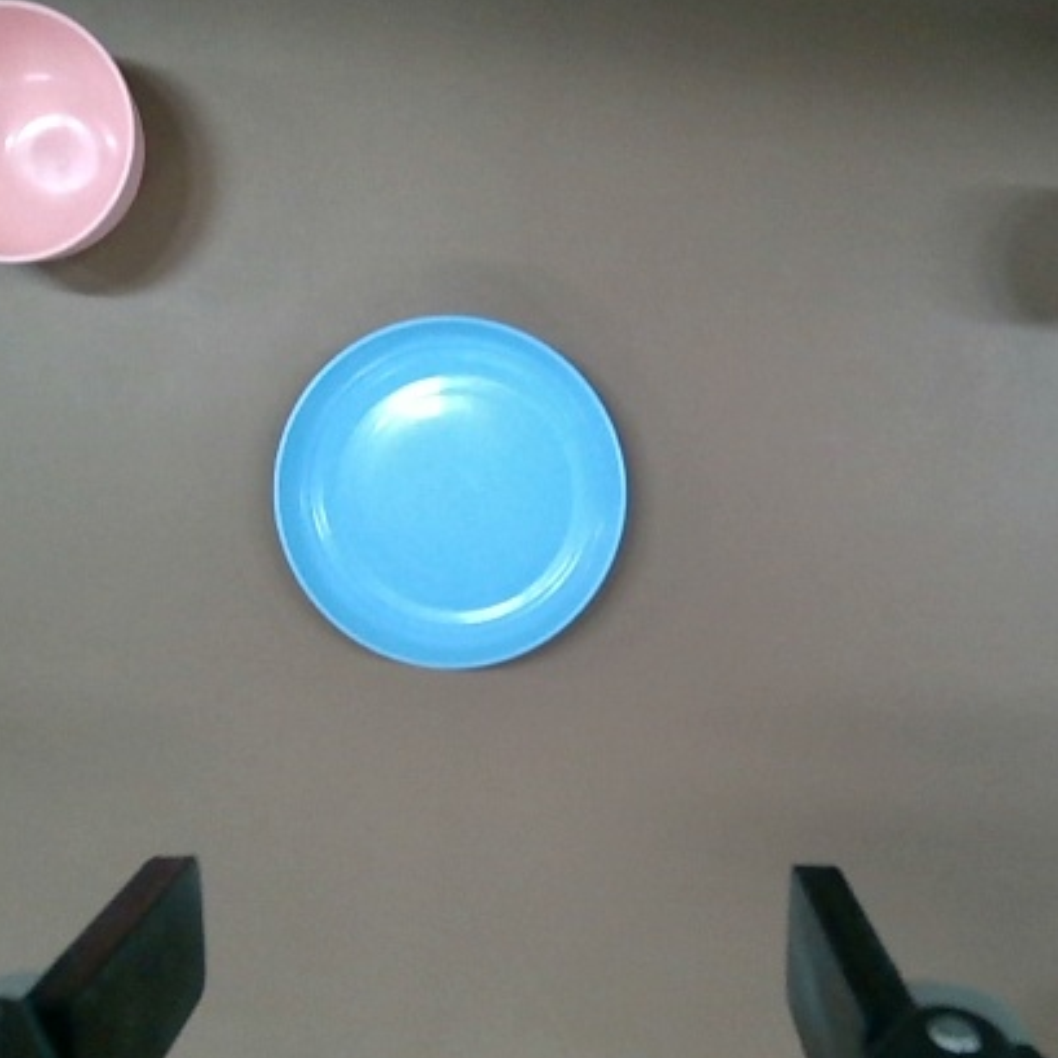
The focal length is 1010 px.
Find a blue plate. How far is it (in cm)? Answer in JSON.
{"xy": [451, 492], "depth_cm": 57.8}
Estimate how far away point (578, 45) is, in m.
0.57
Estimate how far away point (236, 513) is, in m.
0.59
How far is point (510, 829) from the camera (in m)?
0.60
